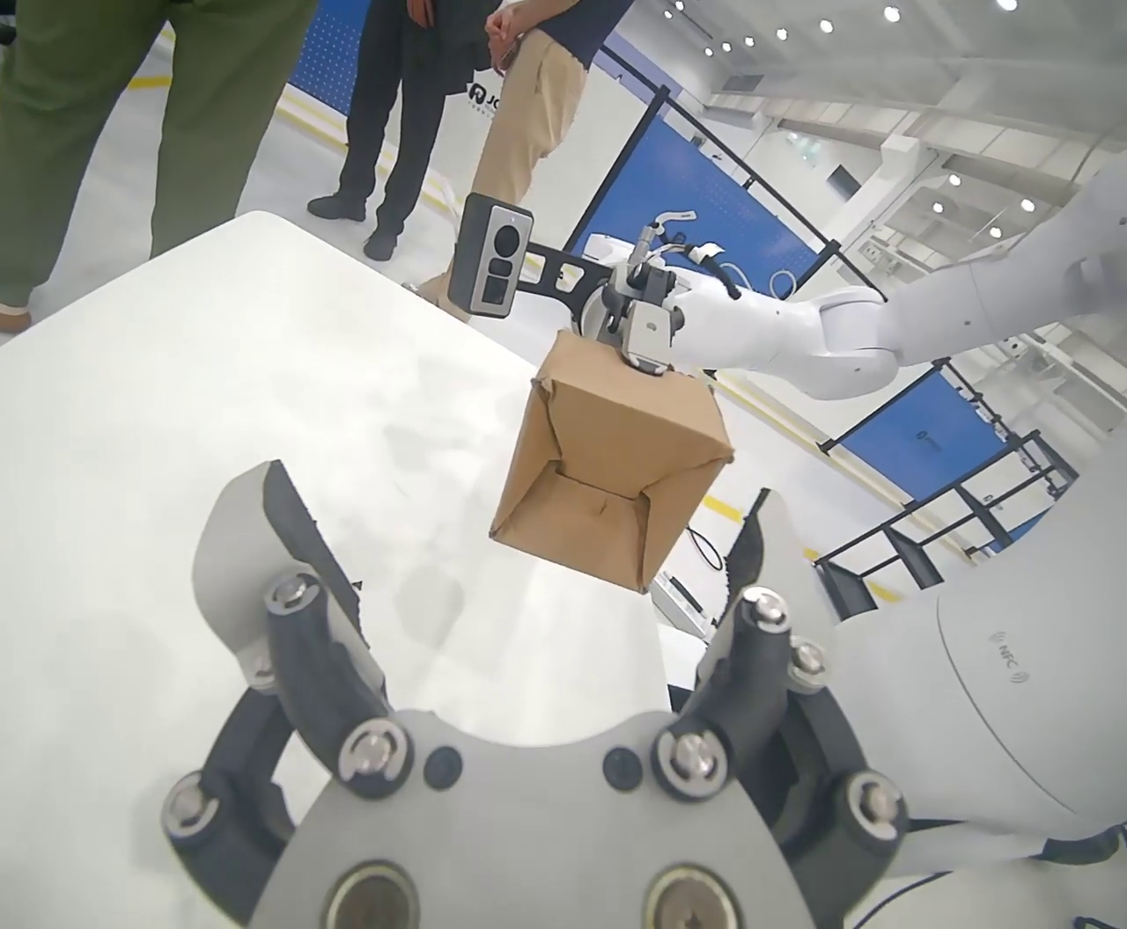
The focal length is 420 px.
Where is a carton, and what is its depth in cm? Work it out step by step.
Position in the image: (616, 440)
Opposite edges: (520, 431), (701, 498)
Apparent size = sqrt((701 - 520)**2 + (498 - 431)**2) = 193 px
True size ~ 7.6 cm
Depth = focal length * true size / apparent size = 420 * 7.6 / 193 = 16.5 cm
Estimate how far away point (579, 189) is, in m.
2.626
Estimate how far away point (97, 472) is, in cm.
25.0
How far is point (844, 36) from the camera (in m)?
3.878
